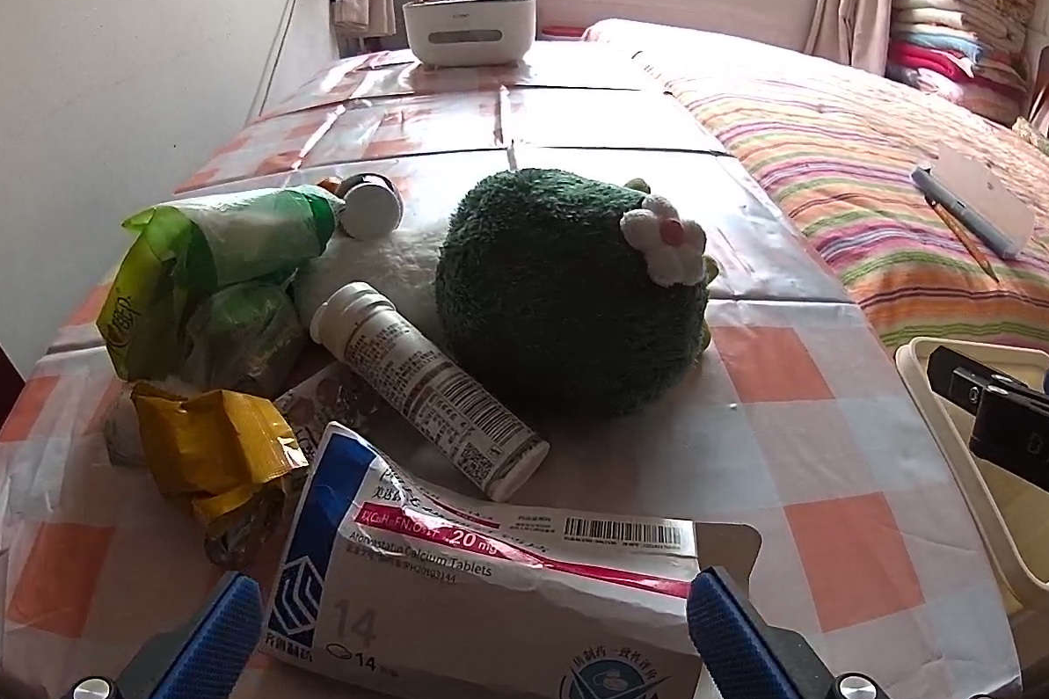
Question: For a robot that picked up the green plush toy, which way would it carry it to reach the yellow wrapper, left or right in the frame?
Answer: left

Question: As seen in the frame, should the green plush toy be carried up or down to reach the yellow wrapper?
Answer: down

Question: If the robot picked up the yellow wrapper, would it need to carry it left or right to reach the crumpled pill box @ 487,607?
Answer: right

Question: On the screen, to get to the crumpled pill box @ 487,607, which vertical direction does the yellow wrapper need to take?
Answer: down

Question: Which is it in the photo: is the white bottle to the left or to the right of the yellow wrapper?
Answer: right

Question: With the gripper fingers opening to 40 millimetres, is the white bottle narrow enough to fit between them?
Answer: Yes

